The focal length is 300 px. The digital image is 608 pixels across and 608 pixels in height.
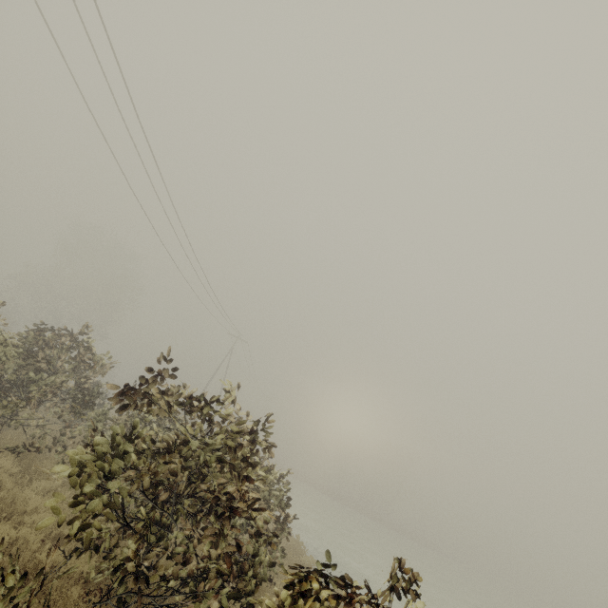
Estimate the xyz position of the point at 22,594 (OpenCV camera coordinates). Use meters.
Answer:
(-2.85, 2.93, 3.07)

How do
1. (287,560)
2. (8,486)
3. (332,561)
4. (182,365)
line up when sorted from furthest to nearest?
(182,365) > (332,561) > (287,560) > (8,486)

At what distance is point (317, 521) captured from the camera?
83.8 ft

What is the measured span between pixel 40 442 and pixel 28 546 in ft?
14.8

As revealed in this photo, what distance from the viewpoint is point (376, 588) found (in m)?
14.6

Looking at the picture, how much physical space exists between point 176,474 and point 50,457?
7.42 metres

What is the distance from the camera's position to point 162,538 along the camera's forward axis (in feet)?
13.7

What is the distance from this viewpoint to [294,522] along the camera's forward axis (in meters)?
19.2

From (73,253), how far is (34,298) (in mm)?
7351

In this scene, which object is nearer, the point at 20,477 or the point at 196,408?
the point at 196,408

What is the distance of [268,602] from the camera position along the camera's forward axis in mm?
2432

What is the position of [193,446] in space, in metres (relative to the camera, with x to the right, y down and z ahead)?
(-1.56, 2.00, 4.27)

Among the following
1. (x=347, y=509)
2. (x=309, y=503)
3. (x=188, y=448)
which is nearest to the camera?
(x=188, y=448)

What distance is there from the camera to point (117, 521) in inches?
165

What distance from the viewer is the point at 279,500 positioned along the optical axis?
7391 millimetres

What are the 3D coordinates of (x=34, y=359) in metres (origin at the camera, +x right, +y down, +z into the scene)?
(-7.59, 1.57, 8.57)

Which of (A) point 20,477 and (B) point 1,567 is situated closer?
(B) point 1,567

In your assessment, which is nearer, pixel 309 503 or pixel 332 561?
pixel 332 561
